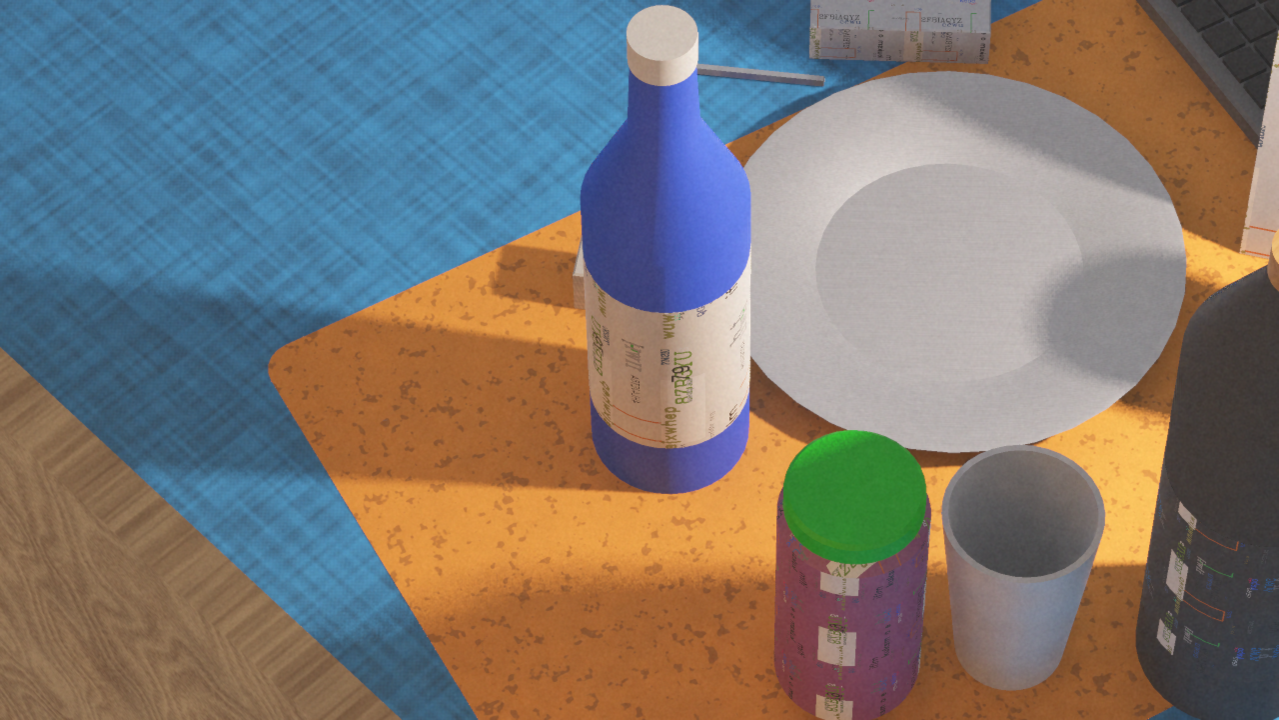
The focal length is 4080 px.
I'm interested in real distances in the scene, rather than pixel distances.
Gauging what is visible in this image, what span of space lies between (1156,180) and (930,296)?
129mm

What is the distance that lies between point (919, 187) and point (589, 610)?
11.49 inches

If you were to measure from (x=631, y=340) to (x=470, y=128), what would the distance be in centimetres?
26.4

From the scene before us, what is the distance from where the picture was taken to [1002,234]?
2022mm

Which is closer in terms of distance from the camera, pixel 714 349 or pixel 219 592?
pixel 219 592

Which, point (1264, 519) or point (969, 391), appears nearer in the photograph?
point (1264, 519)

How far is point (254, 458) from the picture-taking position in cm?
196.0

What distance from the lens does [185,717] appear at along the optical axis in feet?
4.680

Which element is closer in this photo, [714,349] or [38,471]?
[38,471]

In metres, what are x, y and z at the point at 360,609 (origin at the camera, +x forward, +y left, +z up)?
(1.911, 0.131, -0.117)

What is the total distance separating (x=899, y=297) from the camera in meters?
2.001

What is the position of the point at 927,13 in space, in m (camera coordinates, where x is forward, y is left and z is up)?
(2.073, -0.147, 0.176)

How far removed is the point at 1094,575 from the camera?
1914mm

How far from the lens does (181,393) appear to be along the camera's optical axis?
6.502 feet

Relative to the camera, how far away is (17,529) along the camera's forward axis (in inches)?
56.80

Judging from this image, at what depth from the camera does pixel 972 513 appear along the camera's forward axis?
1843 mm

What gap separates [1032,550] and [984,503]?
0.044 metres
